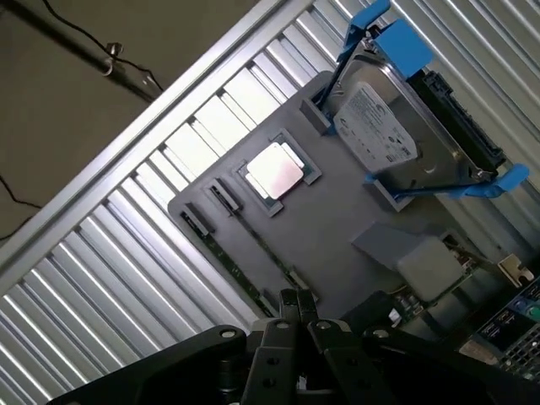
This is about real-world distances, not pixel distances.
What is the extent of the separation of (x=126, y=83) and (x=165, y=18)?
0.73 m

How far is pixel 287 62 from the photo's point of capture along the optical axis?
0.32 metres

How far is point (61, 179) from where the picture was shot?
1156 mm

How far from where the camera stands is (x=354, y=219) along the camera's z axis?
318 millimetres

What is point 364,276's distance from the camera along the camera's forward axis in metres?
0.32

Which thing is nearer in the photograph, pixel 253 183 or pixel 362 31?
pixel 362 31

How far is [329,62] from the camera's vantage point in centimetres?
32.3

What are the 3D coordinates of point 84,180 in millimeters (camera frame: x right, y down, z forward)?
(-184, -26, 329)

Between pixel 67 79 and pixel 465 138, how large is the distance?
133.4 centimetres

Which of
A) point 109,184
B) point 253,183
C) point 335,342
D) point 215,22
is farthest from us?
point 215,22

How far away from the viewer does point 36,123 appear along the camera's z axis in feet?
3.81

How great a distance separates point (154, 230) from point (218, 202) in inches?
3.18

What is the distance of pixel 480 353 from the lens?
28.7 cm

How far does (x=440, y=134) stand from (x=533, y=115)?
22.9 cm

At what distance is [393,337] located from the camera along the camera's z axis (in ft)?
0.34

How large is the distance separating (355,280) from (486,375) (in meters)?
0.24

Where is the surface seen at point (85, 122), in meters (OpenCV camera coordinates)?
(-0.640, -0.291, 1.148)

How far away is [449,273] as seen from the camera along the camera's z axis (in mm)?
181

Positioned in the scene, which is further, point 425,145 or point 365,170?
point 365,170

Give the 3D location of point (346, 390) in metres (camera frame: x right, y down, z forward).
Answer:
(0.017, 0.041, 0.074)

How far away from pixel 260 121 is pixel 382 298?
19.6cm

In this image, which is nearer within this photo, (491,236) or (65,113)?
(491,236)

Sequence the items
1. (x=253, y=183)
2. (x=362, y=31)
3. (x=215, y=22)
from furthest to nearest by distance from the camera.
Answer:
(x=215, y=22) > (x=253, y=183) > (x=362, y=31)
